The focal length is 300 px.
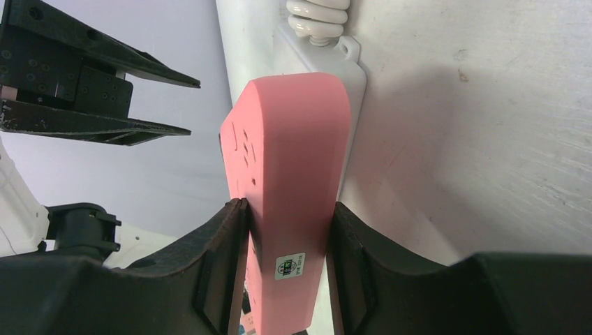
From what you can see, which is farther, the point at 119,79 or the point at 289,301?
the point at 119,79

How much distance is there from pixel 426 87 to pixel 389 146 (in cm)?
4.1

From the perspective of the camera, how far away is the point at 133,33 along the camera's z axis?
65.6 centimetres

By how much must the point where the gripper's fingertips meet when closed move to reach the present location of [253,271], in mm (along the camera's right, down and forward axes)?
(-17, 33, 0)

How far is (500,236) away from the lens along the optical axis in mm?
104

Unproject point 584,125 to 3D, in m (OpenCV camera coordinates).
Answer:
(0.072, -0.010, 0.074)

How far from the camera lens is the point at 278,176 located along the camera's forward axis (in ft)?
0.35

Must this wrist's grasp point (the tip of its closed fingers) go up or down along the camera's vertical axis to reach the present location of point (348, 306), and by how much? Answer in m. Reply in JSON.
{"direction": "down", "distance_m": 0.023}

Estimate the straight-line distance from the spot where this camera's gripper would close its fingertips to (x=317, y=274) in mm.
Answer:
36

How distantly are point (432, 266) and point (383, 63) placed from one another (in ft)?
0.34

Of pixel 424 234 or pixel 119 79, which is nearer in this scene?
pixel 424 234

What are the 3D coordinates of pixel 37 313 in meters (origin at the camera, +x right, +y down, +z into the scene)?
(-0.025, 0.014, 0.030)

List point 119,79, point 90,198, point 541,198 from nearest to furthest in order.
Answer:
point 541,198, point 119,79, point 90,198

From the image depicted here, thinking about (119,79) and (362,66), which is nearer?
(362,66)

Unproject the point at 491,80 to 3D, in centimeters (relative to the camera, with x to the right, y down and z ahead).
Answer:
(6.2, -2.7, 9.5)

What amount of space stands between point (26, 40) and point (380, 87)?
239 mm

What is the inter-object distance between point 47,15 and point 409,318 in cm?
27.4

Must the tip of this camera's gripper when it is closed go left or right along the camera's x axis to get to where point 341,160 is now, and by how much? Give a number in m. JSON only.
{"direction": "right", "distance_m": 0.021}

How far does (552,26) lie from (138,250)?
21.40 inches

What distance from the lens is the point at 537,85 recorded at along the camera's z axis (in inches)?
3.24

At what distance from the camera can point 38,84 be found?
0.713ft

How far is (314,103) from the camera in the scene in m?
0.10

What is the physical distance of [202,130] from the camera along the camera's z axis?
2.645ft

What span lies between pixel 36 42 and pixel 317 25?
202 mm

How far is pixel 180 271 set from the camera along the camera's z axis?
61 mm

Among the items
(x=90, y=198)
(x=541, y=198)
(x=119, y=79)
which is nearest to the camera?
(x=541, y=198)

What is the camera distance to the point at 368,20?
14.8 cm
